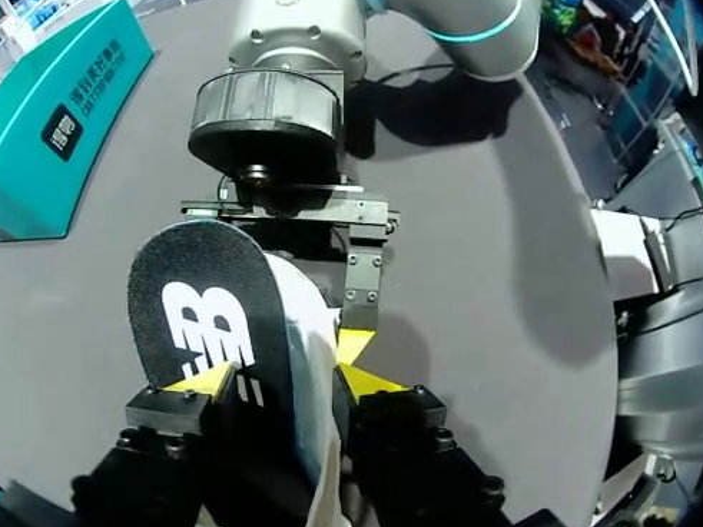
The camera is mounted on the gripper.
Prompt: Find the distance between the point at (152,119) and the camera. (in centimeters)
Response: 29.1

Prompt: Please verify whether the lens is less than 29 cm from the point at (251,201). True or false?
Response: True

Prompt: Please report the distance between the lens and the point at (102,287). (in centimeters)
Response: 21.8

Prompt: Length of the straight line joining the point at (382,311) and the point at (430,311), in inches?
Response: 1.5

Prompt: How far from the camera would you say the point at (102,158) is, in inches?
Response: 10.6

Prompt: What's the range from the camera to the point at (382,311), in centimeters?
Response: 22.8

